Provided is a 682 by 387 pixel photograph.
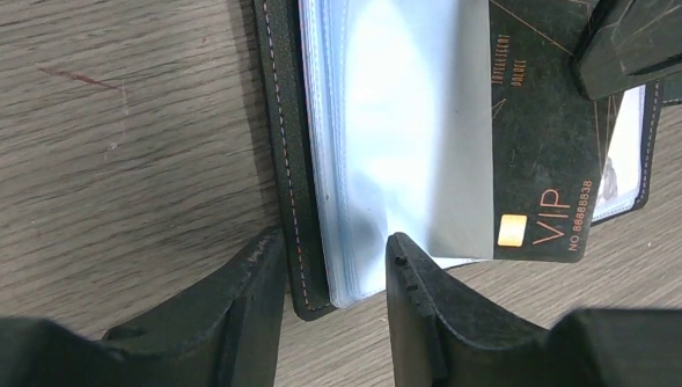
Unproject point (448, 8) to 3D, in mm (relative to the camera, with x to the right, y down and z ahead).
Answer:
(31, -54, 144)

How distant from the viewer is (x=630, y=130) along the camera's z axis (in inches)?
7.34

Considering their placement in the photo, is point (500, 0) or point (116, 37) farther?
point (500, 0)

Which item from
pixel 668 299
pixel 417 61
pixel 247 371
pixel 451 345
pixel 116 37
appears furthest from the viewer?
pixel 668 299

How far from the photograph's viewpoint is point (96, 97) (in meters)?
0.122

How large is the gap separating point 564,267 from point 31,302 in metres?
0.187

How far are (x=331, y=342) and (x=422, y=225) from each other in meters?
0.050

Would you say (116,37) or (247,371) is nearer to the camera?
(247,371)

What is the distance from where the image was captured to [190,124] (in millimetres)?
133

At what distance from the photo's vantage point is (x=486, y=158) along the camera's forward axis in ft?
0.526

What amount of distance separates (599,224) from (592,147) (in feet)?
0.200

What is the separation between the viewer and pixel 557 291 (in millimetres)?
207

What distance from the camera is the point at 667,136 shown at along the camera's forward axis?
0.685 ft

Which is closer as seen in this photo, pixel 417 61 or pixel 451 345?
pixel 451 345

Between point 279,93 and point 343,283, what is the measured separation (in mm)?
59

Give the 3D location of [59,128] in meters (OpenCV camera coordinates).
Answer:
(-0.069, -0.016, 0.121)

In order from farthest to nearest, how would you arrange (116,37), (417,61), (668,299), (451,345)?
(668,299), (417,61), (116,37), (451,345)

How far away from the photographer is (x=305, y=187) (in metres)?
0.145

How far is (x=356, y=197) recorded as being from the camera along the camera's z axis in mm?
146

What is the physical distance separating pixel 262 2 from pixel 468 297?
0.088m

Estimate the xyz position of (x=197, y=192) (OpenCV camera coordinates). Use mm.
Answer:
(-40, 0, 138)

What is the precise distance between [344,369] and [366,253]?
49 millimetres

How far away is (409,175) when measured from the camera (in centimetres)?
15.1
